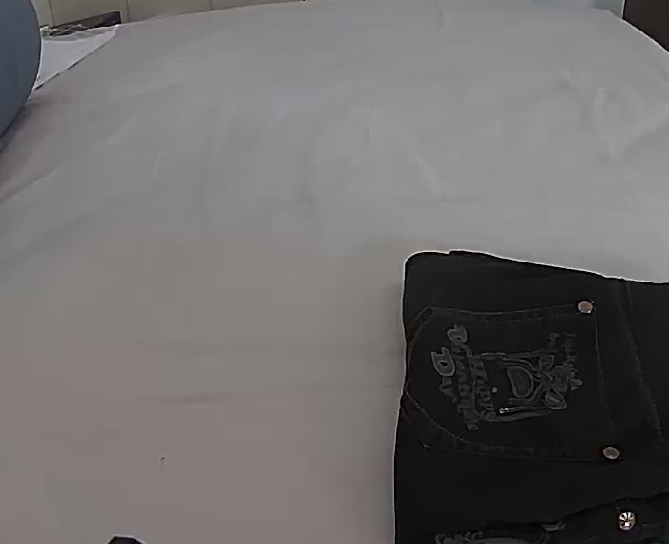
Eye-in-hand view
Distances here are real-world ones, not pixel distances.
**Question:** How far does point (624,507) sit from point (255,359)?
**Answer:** approximately 276 mm

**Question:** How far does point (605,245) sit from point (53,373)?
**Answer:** approximately 498 mm

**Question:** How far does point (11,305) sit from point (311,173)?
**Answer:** approximately 346 mm

